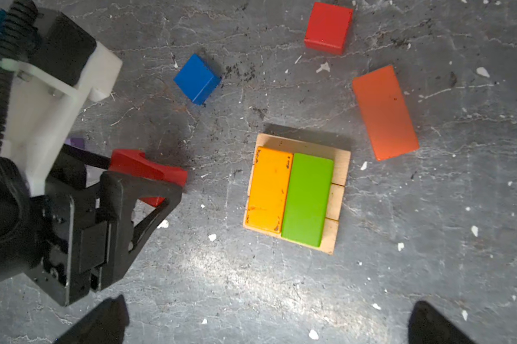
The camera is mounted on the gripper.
Can you estimate how wide the tower at <289, 202> actually is?
7.0 centimetres

Give me the range from the camera to the tower at <289, 202>.
21.5 centimetres

